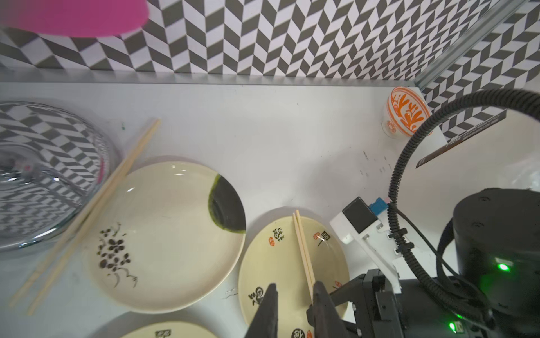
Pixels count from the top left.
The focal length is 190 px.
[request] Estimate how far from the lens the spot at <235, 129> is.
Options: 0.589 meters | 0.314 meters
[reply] 0.314 meters
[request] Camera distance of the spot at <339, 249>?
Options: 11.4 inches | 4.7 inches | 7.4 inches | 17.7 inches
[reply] 11.4 inches
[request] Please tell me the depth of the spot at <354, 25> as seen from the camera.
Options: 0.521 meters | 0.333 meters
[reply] 0.333 meters
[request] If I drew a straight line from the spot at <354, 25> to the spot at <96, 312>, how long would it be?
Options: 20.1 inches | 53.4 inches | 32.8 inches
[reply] 20.1 inches
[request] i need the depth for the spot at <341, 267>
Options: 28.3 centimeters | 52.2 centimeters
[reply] 28.3 centimeters
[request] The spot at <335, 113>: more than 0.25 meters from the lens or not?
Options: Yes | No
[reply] Yes
